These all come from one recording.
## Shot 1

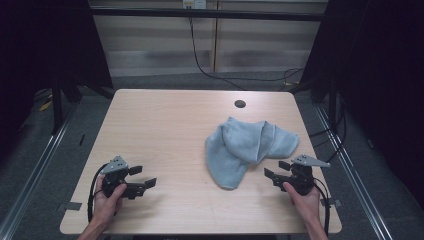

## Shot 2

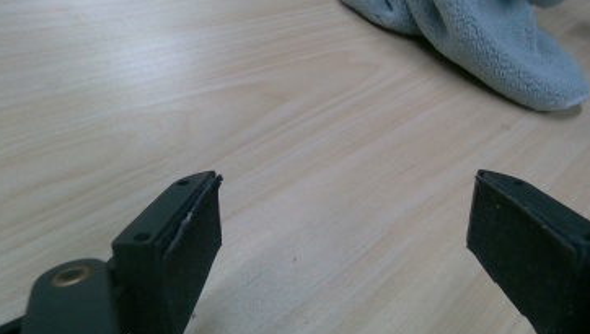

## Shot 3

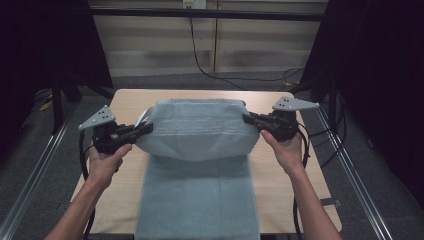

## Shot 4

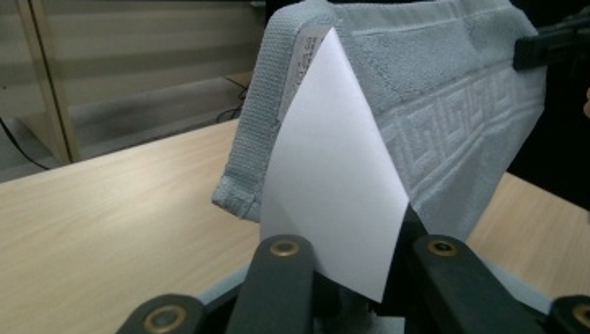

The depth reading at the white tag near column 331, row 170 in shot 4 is 0.09 m.
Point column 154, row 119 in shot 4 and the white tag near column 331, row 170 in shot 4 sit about 1.96 m from each other.
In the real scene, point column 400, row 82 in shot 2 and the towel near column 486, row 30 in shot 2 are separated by 0.07 m, point to point.
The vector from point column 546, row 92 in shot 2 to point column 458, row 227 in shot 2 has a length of 0.15 m.
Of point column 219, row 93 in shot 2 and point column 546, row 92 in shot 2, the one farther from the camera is point column 546, row 92 in shot 2.
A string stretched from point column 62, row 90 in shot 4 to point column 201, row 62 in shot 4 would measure 0.63 m.
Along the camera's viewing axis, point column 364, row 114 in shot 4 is 0.09 m out.
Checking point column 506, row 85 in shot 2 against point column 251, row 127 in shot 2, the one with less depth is point column 251, row 127 in shot 2.
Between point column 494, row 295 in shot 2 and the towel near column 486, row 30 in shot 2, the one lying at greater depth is the towel near column 486, row 30 in shot 2.
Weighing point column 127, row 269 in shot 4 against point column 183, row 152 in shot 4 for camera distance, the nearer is point column 127, row 269 in shot 4.
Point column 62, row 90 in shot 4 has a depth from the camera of 1.33 m.
